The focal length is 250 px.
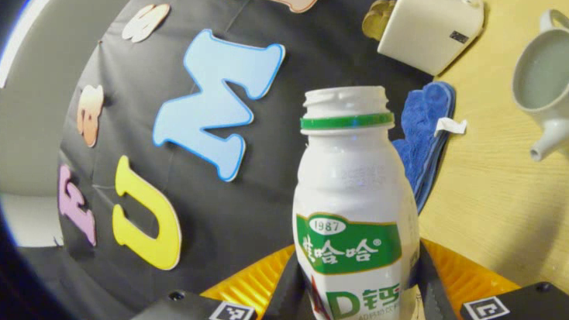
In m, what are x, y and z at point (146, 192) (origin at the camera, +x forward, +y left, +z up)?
(0.665, 0.427, -0.117)

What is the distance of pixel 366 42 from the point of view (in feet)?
1.59

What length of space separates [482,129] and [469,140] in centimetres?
3.2

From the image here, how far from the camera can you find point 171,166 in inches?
24.87

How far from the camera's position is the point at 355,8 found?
48.6 cm

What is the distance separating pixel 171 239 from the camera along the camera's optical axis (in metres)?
0.65

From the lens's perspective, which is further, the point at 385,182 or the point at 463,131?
the point at 463,131

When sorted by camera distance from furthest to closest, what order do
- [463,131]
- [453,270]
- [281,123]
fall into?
[281,123], [463,131], [453,270]

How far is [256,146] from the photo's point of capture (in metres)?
0.56

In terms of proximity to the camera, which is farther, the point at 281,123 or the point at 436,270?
the point at 281,123

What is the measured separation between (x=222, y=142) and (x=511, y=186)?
1.832 feet

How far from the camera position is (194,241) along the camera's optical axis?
0.63 metres

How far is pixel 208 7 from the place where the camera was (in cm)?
59.4

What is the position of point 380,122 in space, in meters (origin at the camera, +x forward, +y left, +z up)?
(0.087, -0.036, 0.016)

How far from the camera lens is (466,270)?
8.0 cm

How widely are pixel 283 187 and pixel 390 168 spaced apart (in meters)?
0.47

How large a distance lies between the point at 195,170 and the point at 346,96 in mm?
583

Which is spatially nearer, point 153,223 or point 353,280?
point 353,280

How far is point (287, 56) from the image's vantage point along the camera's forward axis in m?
0.53

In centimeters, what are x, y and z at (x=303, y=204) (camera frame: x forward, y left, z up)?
(9.9, -0.7, -2.0)

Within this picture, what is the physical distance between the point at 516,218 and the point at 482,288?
0.507 ft

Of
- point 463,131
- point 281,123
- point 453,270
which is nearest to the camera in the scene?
point 453,270

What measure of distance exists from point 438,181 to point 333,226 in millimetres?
335
